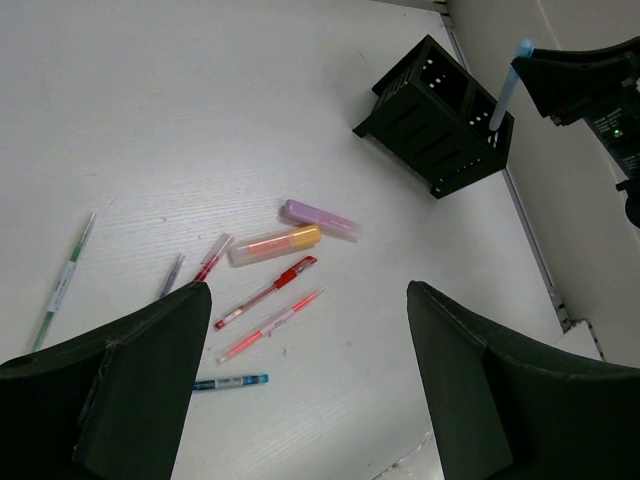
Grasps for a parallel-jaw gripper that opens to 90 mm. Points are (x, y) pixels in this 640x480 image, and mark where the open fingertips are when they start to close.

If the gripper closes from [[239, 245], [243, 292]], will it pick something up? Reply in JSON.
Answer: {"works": false, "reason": "finger_hits_object"}

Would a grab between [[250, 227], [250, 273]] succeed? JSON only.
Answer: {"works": true}

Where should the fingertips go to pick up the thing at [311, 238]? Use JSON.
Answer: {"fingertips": [[270, 225], [282, 263]]}

